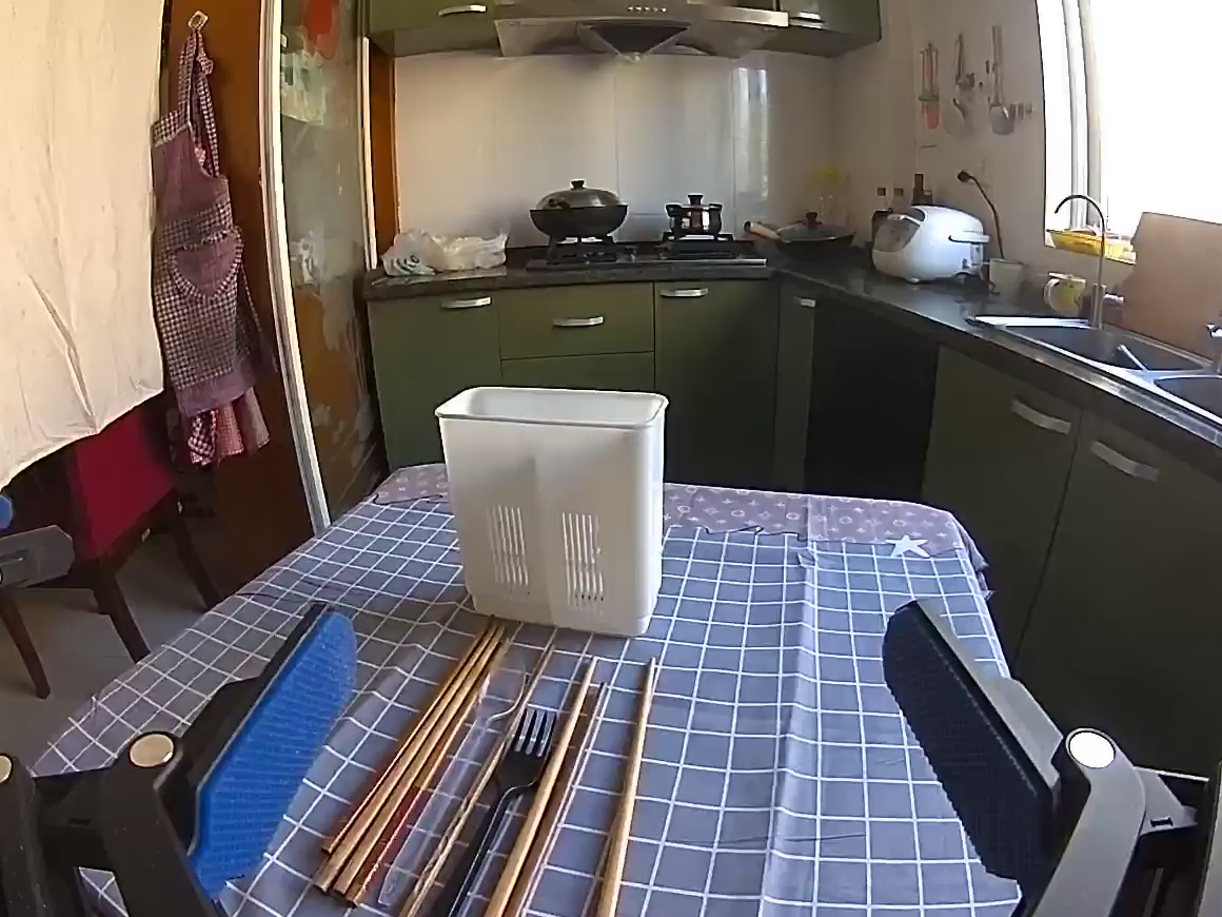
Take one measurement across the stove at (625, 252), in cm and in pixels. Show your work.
Real size: about 72.7 cm
Edge pixels: (543, 254), (756, 249)
Apparent size = sqrt((756 - 543)^2 + (254 - 249)^2) = 213 px
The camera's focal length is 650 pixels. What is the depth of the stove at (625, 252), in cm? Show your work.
Depth = focal length * real size / apparent size = 650 * 72.7 / 213 = 221.9 cm
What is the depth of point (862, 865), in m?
0.247
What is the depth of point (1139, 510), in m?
0.623
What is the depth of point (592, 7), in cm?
170.4
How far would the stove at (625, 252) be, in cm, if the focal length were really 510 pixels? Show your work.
Depth = focal length * real size / apparent size = 510 * 72.7 / 213 = 174.1 cm
